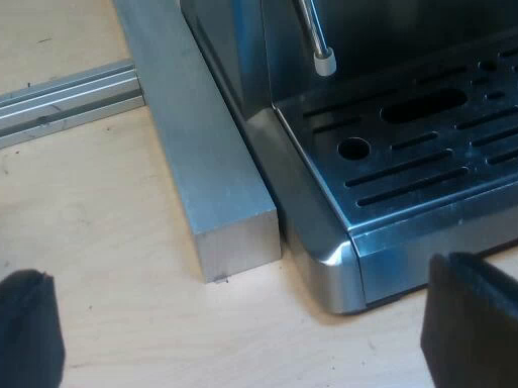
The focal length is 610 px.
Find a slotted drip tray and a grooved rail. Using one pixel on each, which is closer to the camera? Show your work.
Slotted drip tray: pixel (436, 133), depth ≈ 36.1 cm
Grooved rail: pixel (12, 113), depth ≈ 48.6 cm
Comparison: 36.1 < 48.6
Answer: slotted drip tray
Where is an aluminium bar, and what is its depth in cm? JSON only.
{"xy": [184, 103], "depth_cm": 43.8}
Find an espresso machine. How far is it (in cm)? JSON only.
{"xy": [224, 2], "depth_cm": 36.9}
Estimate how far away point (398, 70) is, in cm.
40.6
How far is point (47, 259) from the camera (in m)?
0.409
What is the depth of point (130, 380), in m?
0.342
